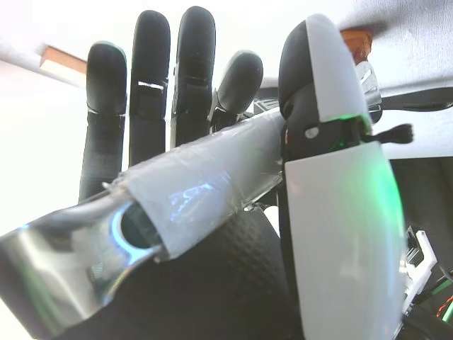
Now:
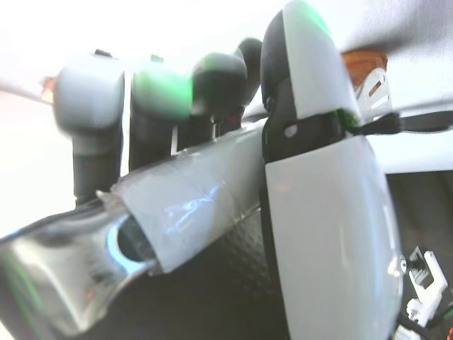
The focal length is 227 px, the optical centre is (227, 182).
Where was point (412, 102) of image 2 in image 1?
[398, 86]
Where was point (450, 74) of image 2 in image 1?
[432, 58]
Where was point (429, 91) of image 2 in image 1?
[413, 74]
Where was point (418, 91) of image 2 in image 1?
[403, 75]
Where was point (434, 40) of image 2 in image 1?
[415, 22]
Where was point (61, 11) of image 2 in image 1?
out of view
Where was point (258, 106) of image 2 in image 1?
hidden
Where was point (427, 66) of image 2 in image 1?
[410, 49]
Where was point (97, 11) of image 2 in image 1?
out of view
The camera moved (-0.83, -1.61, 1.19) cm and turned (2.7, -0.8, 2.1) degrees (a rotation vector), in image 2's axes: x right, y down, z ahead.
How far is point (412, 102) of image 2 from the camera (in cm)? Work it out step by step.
In image 1: (398, 86)
Lens distortion: too large to triangulate
Estimated depth ~ 22.4 cm
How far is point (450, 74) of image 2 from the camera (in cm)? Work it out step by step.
In image 1: (432, 58)
Lens distortion: too large to triangulate
Estimated depth ~ 17.7 cm
